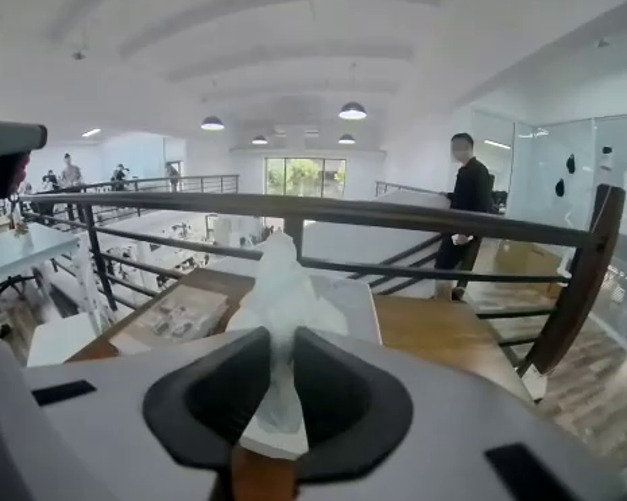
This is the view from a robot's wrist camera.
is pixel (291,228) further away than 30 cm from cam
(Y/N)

Y

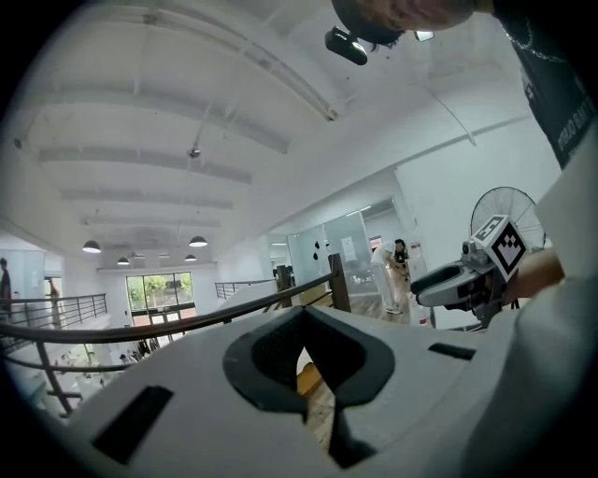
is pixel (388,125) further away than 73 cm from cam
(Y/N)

Y

